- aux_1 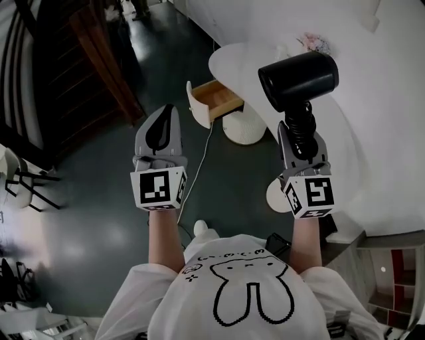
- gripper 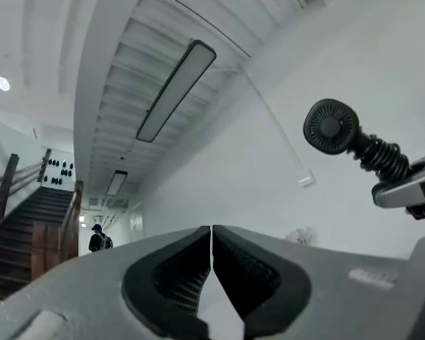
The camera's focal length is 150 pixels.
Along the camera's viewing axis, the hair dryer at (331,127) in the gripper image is 16 centimetres out.
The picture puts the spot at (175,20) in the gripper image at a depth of 88 centimetres.
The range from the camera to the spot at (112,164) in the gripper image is 257 centimetres.
